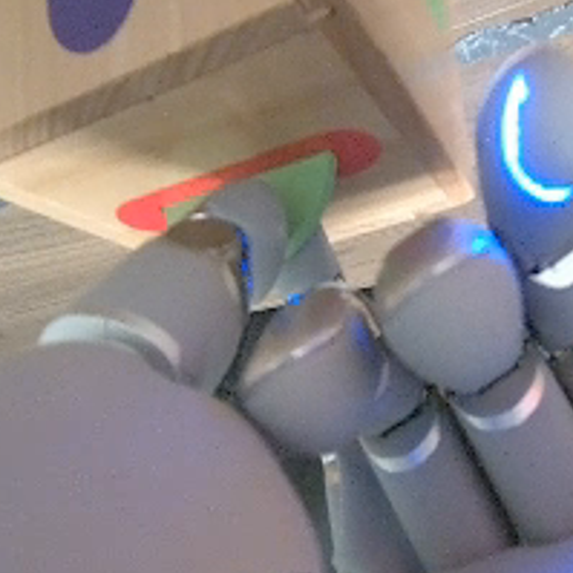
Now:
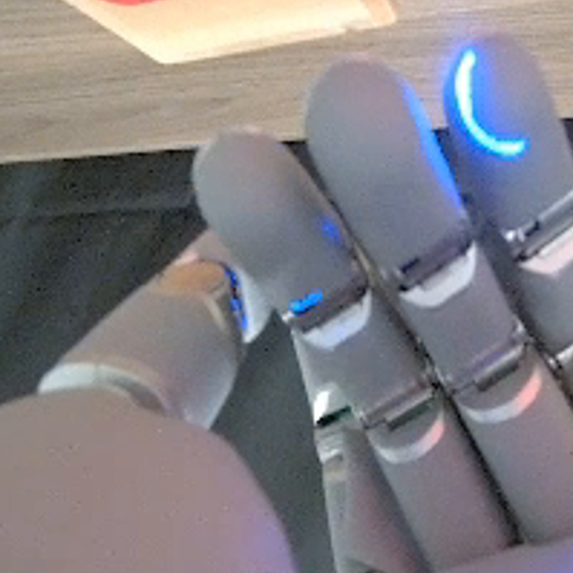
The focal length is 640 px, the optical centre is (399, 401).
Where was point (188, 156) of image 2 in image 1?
hidden
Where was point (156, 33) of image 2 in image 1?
hidden
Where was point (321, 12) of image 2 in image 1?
[387, 205]
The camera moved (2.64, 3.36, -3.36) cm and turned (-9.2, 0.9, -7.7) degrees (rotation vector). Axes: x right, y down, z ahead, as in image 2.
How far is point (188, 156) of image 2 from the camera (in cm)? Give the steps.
Match in image 1: hidden, so can't triangulate
Depth by eye ≈ 59.6 cm
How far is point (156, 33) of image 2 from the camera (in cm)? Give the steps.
Match in image 1: hidden, so can't triangulate
Depth by eye ≈ 20.5 cm
